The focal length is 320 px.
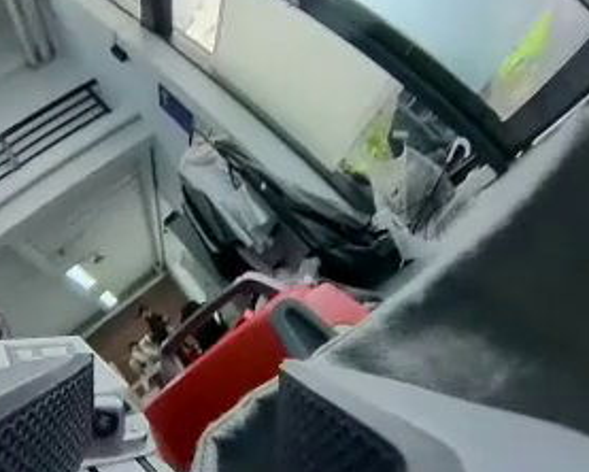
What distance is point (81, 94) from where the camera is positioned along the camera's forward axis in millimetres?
2985

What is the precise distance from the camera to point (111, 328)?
4310 mm

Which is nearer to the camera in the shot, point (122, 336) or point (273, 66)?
point (273, 66)

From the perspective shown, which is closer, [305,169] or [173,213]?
[305,169]

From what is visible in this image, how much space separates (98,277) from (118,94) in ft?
9.299

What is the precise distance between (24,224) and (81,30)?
2.144 metres

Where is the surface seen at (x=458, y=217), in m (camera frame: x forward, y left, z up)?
(1.460, -0.731, 0.068)

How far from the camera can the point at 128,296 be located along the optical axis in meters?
4.493

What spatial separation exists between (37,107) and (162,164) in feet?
5.712

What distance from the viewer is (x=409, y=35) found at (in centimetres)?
132.9

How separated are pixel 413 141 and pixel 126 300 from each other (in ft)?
14.593

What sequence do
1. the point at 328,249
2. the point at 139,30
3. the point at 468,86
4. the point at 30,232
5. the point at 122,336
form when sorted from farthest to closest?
1. the point at 122,336
2. the point at 30,232
3. the point at 139,30
4. the point at 328,249
5. the point at 468,86

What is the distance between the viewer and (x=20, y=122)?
2.617 meters

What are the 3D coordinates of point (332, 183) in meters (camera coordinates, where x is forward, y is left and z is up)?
(2.209, -0.263, 0.343)

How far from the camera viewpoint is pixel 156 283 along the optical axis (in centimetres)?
471.1

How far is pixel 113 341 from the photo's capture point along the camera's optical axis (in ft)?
14.073

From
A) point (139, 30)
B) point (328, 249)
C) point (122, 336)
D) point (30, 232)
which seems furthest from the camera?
point (122, 336)

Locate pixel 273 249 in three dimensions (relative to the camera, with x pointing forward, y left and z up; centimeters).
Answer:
(213.1, 13.4, -9.2)

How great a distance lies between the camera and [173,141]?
2.738 m

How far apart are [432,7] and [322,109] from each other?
2.887ft

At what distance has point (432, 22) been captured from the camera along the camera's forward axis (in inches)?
48.45

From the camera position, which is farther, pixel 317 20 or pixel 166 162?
pixel 166 162

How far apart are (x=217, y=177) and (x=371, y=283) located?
3.633ft
